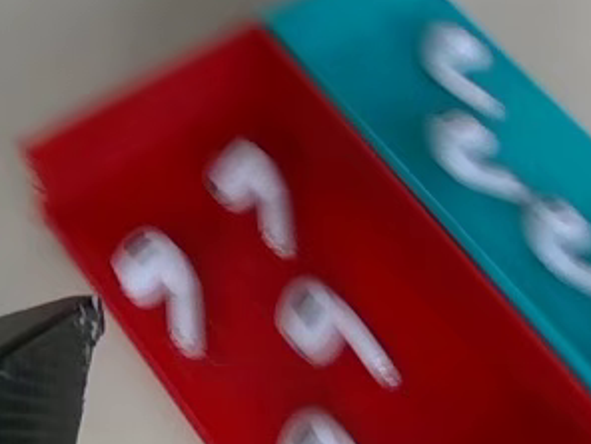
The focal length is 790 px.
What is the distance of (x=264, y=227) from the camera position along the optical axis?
21.9 centimetres

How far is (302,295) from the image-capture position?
0.211 meters

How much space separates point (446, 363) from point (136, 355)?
0.279 feet

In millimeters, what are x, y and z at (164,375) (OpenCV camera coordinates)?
(-33, 39, 203)

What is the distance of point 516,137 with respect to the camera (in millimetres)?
241

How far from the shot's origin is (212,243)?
0.219 meters

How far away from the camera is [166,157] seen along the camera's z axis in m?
0.227

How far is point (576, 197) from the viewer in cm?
23.2

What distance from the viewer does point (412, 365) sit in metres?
0.208

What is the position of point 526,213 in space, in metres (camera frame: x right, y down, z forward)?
(0.068, -0.003, 0.230)

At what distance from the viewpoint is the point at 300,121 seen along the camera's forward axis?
0.224m

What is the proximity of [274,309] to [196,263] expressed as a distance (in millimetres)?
25

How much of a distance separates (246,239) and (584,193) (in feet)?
0.332

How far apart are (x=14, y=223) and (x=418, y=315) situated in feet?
0.378

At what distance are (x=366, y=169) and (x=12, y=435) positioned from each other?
148 mm

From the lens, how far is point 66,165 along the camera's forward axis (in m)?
0.208

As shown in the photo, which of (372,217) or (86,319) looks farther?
(372,217)

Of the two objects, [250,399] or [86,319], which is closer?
[86,319]

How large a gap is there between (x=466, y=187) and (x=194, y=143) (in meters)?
0.080

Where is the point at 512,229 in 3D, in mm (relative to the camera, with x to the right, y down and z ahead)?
(63, 2, 227)
